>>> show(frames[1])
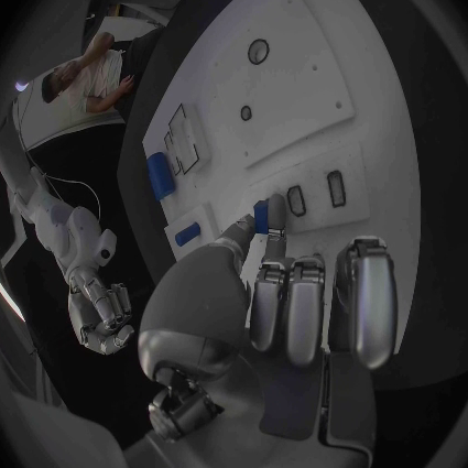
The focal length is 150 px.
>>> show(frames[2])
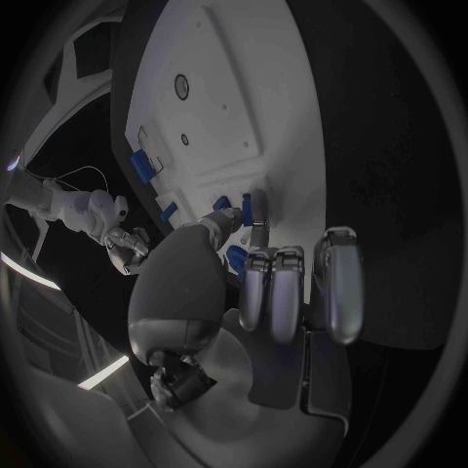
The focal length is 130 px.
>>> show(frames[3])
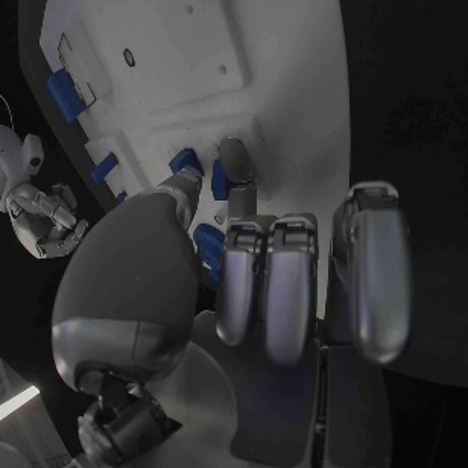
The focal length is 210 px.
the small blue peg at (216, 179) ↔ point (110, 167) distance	7 inches
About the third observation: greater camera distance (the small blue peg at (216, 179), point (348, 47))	The small blue peg at (216, 179)
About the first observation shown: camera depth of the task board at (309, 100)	4 inches
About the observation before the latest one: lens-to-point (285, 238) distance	6 inches
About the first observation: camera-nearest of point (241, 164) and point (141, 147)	Point (241, 164)
